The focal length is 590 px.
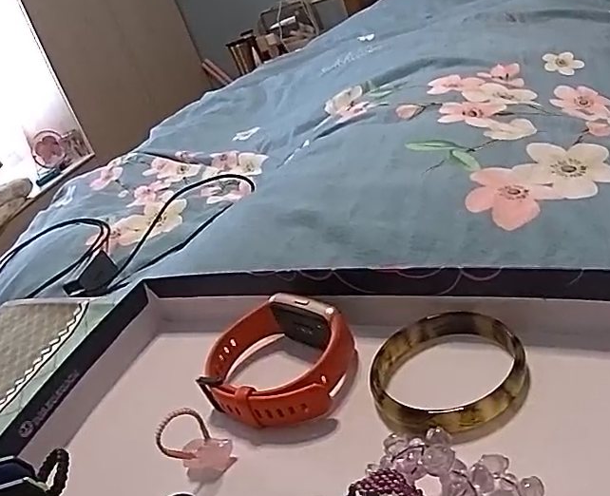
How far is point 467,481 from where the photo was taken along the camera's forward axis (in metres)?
0.16

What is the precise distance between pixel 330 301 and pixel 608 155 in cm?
35.3

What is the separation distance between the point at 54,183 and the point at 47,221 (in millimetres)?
1435

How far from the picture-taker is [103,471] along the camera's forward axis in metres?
0.25

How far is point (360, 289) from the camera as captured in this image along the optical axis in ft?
0.86

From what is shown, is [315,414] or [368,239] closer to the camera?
[315,414]

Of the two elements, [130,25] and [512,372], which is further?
[130,25]

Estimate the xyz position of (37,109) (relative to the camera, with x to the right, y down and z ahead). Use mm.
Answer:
(-1214, -684, 2446)

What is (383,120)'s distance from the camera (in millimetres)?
648

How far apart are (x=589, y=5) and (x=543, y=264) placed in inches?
41.23

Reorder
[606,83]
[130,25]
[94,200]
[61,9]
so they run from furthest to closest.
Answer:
[130,25] → [61,9] → [94,200] → [606,83]

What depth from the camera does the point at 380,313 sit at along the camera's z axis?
26.0cm

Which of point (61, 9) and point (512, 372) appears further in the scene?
point (61, 9)

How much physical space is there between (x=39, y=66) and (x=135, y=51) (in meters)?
0.49

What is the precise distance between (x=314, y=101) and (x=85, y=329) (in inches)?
28.37

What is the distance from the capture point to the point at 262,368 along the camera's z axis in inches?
10.70

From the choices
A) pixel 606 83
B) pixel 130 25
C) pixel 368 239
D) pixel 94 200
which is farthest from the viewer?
pixel 130 25

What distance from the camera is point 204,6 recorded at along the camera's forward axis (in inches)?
108.12

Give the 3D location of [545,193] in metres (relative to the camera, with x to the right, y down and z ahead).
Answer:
(0.193, -0.050, 0.446)

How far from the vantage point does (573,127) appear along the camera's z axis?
0.55 metres

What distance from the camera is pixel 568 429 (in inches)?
7.10

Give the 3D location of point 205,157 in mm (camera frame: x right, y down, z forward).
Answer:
(-178, -168, 1042)

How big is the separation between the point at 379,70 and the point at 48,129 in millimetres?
2064
